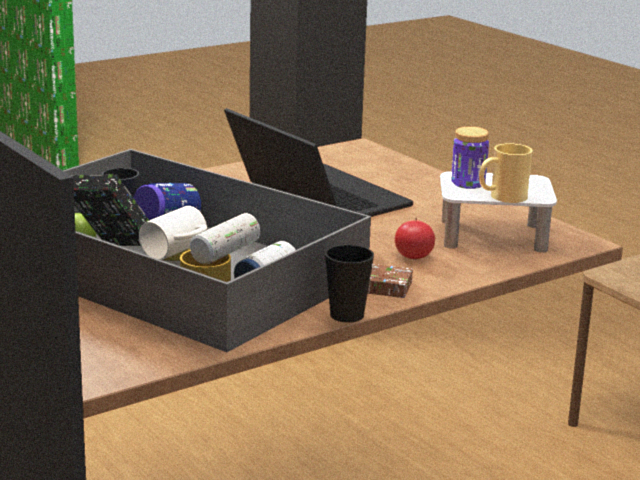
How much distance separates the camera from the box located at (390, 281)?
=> It's roughly 2.31 m from the lens.
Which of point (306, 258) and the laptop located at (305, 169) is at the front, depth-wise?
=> point (306, 258)
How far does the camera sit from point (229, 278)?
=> It's 2.25 m away.
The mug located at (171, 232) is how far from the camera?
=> 2.31 m.
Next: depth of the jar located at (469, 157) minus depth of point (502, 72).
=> Roughly -4.77 m.
